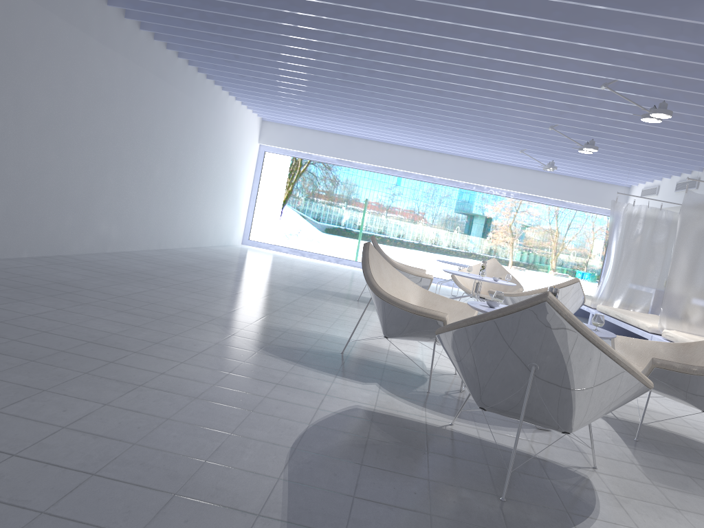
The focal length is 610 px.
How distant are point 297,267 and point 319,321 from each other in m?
4.45

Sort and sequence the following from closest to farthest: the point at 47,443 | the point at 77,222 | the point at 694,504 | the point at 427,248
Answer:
the point at 47,443 < the point at 694,504 < the point at 77,222 < the point at 427,248

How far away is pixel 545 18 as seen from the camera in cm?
412

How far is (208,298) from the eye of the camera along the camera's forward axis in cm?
515

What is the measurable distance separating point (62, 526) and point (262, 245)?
10.7m

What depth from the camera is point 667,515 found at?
2.32 m

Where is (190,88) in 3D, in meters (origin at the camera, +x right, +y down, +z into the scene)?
(-2.16, -2.36, 8.19)

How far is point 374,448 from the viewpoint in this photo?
2421mm

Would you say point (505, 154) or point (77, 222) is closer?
point (77, 222)

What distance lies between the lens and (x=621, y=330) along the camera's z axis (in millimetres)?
8531

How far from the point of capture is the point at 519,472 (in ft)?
8.10

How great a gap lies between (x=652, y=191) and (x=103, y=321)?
30.0 ft

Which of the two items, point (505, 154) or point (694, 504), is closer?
point (694, 504)

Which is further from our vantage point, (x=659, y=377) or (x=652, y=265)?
(x=652, y=265)

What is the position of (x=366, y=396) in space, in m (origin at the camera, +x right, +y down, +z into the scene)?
(0.08, 0.68, 3.14)

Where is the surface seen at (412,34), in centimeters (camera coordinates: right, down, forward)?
(52, -198, 524)

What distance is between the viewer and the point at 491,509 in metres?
2.07

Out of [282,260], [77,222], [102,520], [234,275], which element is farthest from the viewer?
[282,260]

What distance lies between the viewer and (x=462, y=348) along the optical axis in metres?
2.45

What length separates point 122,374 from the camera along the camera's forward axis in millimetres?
2724

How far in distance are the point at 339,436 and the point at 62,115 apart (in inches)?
176

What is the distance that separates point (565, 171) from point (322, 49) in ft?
21.0

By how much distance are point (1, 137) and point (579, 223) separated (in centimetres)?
1119
